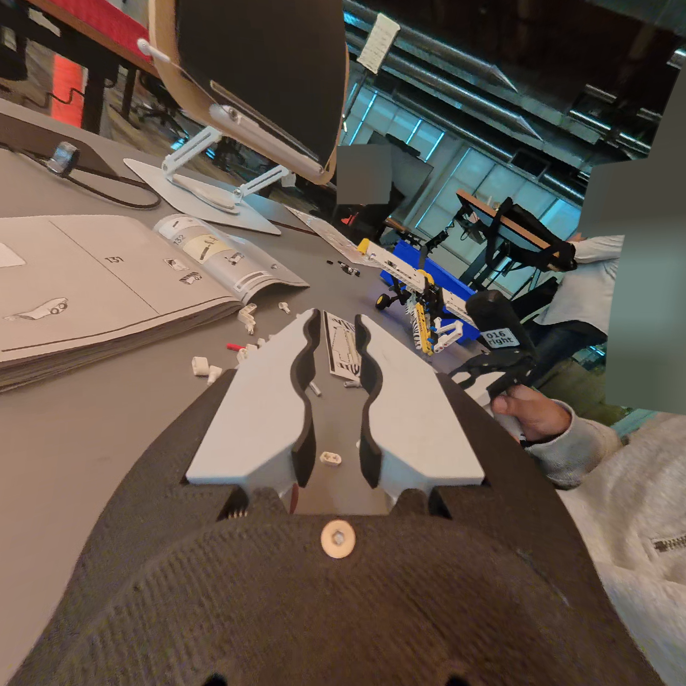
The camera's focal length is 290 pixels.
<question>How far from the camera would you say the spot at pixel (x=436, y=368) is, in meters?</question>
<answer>Close to 0.474 m.</answer>
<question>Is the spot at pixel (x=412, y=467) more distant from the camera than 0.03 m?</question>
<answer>yes</answer>
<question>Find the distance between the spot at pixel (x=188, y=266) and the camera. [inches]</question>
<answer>Depth: 10.3 in.</answer>
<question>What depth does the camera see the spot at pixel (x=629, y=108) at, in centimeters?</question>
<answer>Somewhere near 325.0 cm.</answer>
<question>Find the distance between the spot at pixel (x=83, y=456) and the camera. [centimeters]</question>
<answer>Its depth is about 13.2 cm.</answer>
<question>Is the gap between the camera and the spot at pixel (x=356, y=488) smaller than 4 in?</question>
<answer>no</answer>
